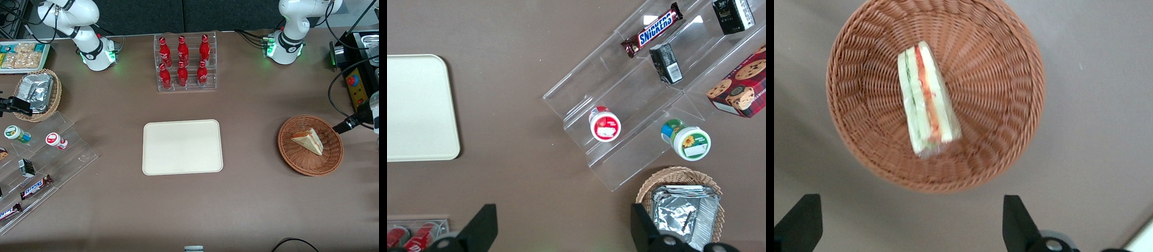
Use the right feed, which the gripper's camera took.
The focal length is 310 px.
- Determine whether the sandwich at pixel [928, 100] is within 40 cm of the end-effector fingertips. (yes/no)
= yes
